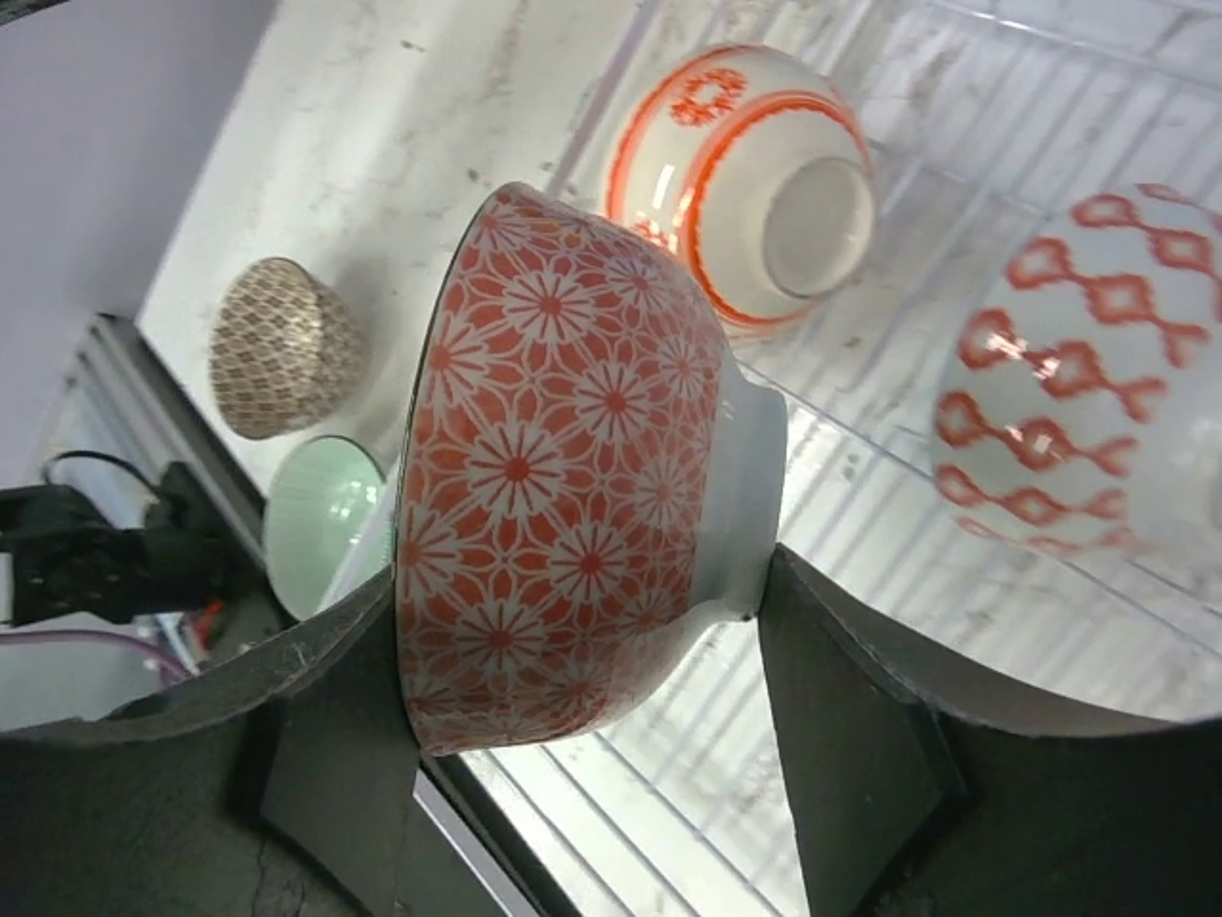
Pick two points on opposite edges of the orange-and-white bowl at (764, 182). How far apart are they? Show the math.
True span ≈ 9.7 cm
Edges: (646, 87), (855, 270)
Apparent span = √((855 − 646)² + (270 − 87)²) = 278 px
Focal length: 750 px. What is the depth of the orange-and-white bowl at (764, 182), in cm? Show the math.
Depth = focal length × true span ÷ apparent span = 750 × 9.7 ÷ 278 = 26.2 cm
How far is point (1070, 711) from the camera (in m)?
0.07
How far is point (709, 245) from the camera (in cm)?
25.5
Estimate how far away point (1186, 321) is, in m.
0.18
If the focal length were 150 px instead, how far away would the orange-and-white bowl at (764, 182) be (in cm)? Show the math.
Depth = focal length × true span ÷ apparent span = 150 × 9.7 ÷ 278 = 5.2 cm
